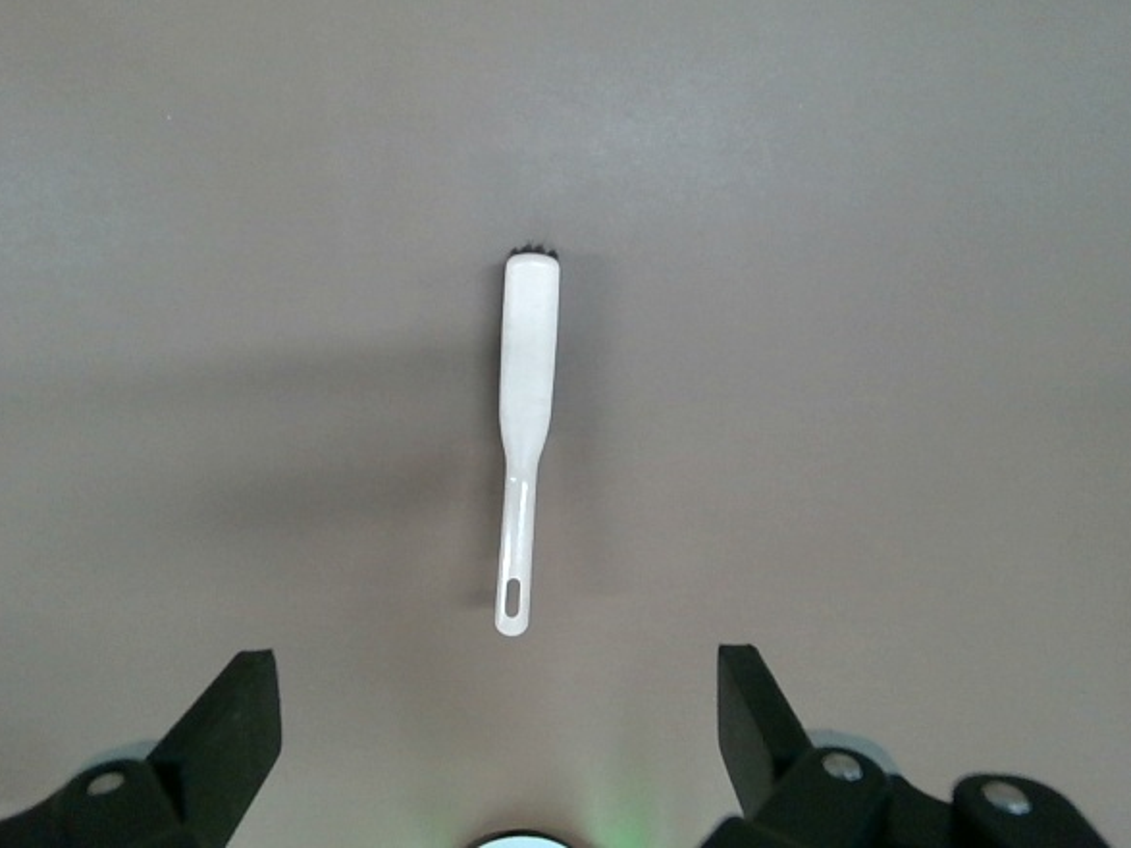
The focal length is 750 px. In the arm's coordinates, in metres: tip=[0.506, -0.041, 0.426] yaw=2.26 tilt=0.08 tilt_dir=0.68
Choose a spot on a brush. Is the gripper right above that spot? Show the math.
Brush: at (528, 367)
Spot straight below the gripper: (528, 367)
Offset right in the image ≈ 0.000 m
Offset up in the image ≈ 0.000 m
Image right, in the arm's axes = (cos(yaw), sin(yaw)) = (cos(2.26), sin(2.26)) = (-0.636, 0.772)
Image up, in the arm's axes = (-sin(yaw), cos(yaw)) = (-0.772, -0.636)
Move = offset right × image right + offset up × image up = 0.000 × (-0.636, 0.772) + 0.000 × (-0.772, -0.636) = (0.000, 0.000) m
Target = tip + move = (0.506, -0.041) + (0.000, 0.000) = (0.506, -0.041) m
Length of the move = √(0.000² + 0.000²) = 0.000 m
Lined up (within 0.02 m)? 0.000 < 0.02, so yes
